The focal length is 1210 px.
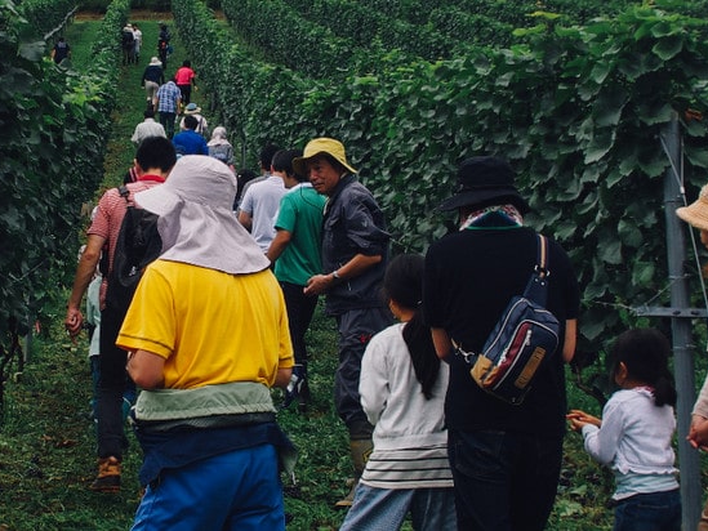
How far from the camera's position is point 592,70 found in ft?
18.8

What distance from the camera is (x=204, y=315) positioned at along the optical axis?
3.94 meters

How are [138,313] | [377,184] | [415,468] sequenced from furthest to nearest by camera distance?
1. [377,184]
2. [415,468]
3. [138,313]

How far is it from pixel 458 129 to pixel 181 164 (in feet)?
13.2

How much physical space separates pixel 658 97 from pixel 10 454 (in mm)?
4374

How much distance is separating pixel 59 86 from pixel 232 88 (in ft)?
58.8

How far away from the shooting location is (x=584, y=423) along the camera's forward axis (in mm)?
5023

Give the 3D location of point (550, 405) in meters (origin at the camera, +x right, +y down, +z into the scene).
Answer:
(0.72, 0.51, 4.45)

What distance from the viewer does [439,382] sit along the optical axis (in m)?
4.78

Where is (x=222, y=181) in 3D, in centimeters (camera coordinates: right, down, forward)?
(-46, -29, 420)

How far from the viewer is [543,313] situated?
424 centimetres

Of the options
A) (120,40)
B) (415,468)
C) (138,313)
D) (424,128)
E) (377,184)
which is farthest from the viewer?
(120,40)

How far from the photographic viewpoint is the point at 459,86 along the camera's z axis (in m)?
7.61

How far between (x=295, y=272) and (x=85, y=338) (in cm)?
377

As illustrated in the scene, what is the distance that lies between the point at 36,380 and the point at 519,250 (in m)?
5.83

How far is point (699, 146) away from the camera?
570cm

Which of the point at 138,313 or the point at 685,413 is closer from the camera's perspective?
the point at 138,313

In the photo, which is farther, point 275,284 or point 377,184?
point 377,184

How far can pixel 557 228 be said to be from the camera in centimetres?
628

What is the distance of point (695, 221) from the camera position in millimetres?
4462

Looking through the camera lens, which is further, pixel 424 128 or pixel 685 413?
pixel 424 128

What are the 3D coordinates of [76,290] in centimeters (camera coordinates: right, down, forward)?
(-153, 14, 662)

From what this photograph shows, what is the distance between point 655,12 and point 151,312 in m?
2.90
